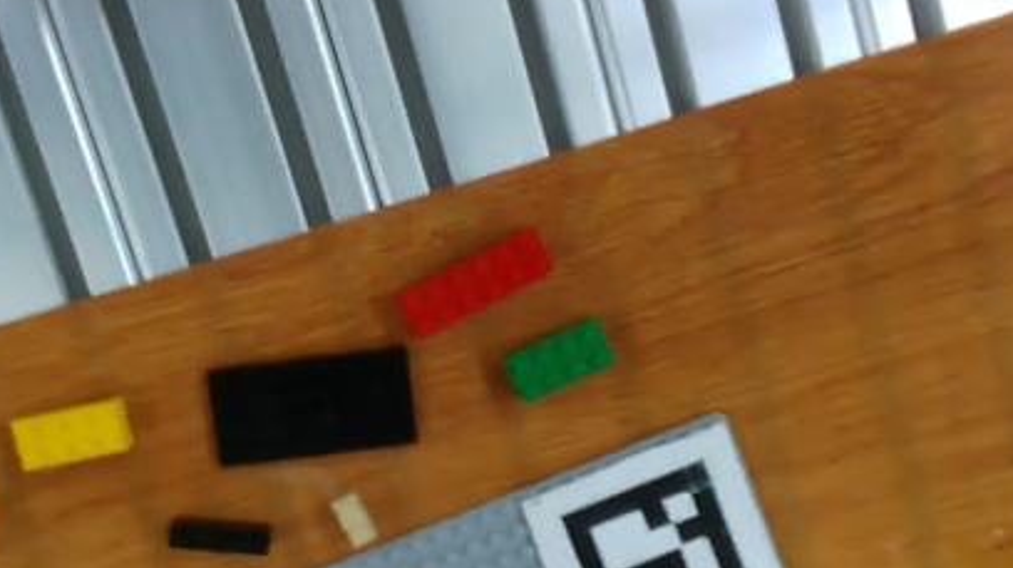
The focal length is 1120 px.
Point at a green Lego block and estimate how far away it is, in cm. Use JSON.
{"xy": [569, 355], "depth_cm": 34.9}
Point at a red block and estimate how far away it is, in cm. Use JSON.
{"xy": [510, 266], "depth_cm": 34.6}
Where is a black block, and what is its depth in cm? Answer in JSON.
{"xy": [316, 405], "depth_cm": 35.5}
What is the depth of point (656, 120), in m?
0.355
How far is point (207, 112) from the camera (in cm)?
35.4
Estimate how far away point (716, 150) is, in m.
0.355
